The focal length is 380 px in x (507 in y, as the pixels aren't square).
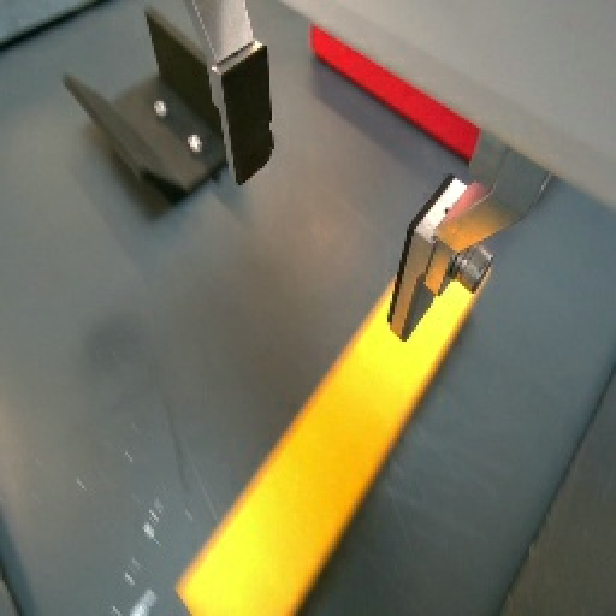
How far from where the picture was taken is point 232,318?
242mm

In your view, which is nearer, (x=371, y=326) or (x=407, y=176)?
(x=371, y=326)

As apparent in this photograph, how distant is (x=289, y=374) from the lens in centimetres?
22.6

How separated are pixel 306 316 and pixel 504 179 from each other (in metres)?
0.165

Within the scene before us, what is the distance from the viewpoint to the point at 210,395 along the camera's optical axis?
220 millimetres

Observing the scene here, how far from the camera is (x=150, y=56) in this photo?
1.233 feet

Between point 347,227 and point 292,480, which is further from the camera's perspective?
point 347,227

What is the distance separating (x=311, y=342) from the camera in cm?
23.4

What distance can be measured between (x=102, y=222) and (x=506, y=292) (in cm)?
29.0

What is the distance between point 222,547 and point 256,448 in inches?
2.24

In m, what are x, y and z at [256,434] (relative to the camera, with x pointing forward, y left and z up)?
(0.210, 0.025, -0.053)

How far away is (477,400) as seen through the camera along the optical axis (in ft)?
0.714

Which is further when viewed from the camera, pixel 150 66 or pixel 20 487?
pixel 150 66

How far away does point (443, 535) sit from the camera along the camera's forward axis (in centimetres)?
18.7

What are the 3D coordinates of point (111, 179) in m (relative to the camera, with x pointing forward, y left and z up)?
(0.299, 0.152, 0.077)

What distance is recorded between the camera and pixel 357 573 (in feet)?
0.592

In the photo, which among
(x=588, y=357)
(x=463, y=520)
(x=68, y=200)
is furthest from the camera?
(x=68, y=200)

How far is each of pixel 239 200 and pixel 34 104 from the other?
0.725 feet

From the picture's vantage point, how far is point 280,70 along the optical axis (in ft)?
1.187

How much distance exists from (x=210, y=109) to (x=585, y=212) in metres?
0.296

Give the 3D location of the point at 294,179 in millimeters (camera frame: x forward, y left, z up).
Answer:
(297, 5, 76)

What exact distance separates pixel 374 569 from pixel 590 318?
7.33 inches

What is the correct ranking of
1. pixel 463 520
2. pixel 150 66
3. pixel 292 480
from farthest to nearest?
pixel 150 66
pixel 463 520
pixel 292 480
